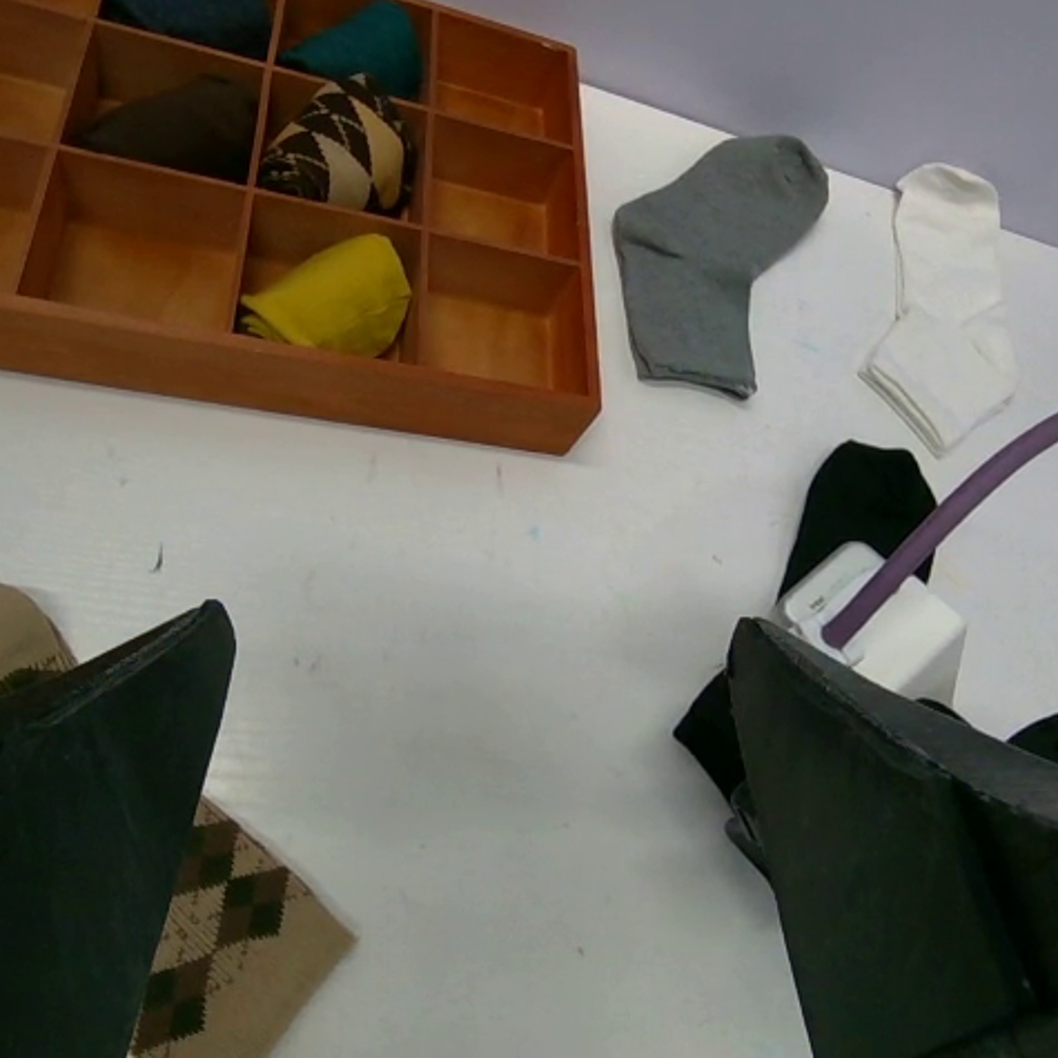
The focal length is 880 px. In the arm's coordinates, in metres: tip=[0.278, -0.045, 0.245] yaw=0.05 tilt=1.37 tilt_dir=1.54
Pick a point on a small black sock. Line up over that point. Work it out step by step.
Small black sock: pixel (869, 495)
Spot straight below the gripper: (296, 824)
Offset right in the image ≈ 0.300 m
Offset up in the image ≈ 0.196 m
Image right, in the arm's axes = (cos(yaw), sin(yaw)) = (cos(0.05), sin(0.05)) = (0.999, 0.050)
Image up, in the arm's axes = (-sin(yaw), cos(yaw)) = (-0.050, 0.999)
Move = offset right · image right + offset up · image up = 0.300 · (0.999, 0.050) + 0.196 · (-0.050, 0.999) = (0.290, 0.211) m
Goal = tip + move = (0.278, -0.045) + (0.290, 0.211) = (0.568, 0.166) m
Length of the move = √(0.290² + 0.211²) = 0.359 m
Lined up before moving (within 0.02 m)? 0.359 ≥ 0.02, so no
